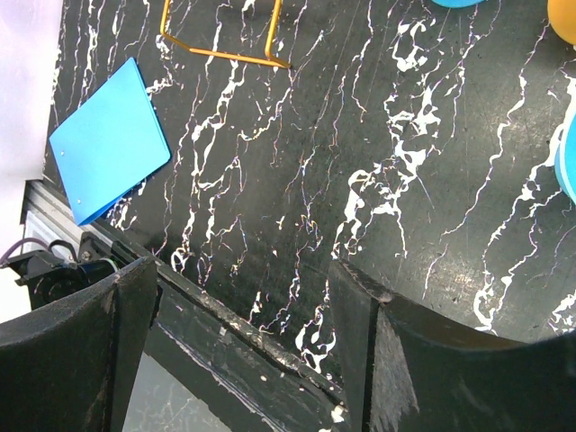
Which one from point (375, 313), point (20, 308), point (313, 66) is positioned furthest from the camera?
point (20, 308)

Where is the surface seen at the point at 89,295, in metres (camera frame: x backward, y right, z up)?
(-0.098, -0.052, -0.021)

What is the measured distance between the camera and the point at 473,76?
321mm

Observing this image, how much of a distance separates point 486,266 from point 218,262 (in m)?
0.29

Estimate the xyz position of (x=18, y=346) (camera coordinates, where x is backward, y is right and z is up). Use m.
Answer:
(-0.063, -0.046, -0.022)

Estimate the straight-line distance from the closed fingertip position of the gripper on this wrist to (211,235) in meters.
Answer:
0.34

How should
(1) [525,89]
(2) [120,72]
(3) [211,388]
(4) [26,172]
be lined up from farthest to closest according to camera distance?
(4) [26,172] > (2) [120,72] > (3) [211,388] > (1) [525,89]

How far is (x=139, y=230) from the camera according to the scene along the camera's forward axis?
552 millimetres

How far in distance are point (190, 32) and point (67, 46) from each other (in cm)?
27.9

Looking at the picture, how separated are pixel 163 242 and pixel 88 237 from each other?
0.596 feet

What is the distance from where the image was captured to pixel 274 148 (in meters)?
0.42

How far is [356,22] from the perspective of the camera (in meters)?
0.36

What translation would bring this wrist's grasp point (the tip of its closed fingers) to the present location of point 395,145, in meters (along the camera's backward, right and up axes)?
(-0.208, 0.114, 0.082)

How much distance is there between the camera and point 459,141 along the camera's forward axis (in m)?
0.33

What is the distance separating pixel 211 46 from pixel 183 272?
28.5cm

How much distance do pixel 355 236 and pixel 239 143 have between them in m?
0.17

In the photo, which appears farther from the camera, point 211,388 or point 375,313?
point 211,388

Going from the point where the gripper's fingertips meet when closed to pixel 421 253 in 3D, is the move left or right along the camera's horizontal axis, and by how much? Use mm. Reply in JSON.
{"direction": "right", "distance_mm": 136}

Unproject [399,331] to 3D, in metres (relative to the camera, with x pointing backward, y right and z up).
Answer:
(-0.080, 0.022, -0.023)

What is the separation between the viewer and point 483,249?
0.33m

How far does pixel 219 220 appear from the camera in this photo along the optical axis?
18.58 inches

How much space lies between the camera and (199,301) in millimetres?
503

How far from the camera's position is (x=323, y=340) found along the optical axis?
0.41 metres

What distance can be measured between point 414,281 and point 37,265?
1.457 feet

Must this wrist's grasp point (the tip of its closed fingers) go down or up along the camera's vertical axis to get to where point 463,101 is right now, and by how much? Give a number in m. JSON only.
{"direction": "up", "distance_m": 0.112}

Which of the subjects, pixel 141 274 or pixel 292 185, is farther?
pixel 292 185

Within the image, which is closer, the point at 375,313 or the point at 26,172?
the point at 375,313
